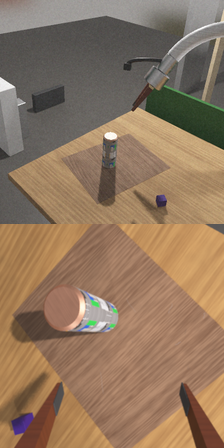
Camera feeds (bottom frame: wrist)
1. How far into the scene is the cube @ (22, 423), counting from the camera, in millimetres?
Somewhere near 383mm.
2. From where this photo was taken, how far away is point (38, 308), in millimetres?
Estimated at 402mm.
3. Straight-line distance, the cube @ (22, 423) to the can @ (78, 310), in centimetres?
Best guess: 27.1cm.
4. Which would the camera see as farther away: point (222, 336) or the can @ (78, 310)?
The more distant is point (222, 336).
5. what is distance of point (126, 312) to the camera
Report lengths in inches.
The depth is 13.6in.
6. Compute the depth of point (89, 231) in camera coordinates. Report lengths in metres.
It's about 0.367m away.
